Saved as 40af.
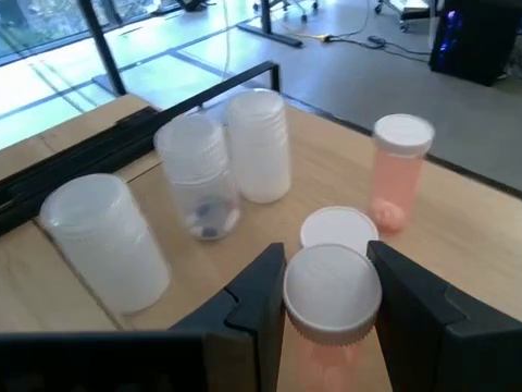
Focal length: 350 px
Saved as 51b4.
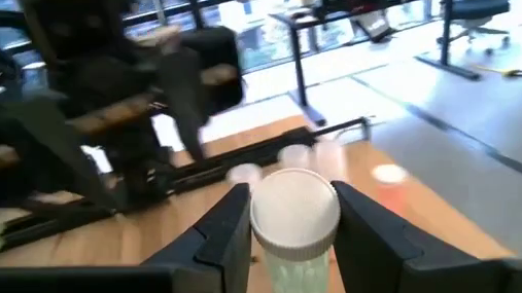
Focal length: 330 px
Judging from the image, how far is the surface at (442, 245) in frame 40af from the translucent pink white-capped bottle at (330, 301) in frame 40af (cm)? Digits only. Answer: 12.8
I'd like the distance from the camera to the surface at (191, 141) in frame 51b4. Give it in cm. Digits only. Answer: 19.0
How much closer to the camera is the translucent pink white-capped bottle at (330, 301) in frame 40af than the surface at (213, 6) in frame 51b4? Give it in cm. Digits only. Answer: 341.7
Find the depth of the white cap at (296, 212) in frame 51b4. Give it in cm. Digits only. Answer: 9.4
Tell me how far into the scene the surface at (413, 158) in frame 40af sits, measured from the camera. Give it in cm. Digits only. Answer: 15.4
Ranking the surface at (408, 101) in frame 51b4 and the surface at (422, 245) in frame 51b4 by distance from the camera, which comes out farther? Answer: surface at (408, 101) in frame 51b4
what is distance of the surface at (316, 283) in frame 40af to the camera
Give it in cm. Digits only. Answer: 9.0
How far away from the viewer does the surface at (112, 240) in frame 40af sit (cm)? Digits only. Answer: 14.2
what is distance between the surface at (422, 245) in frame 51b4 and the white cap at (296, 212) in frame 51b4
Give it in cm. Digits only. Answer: 3.6
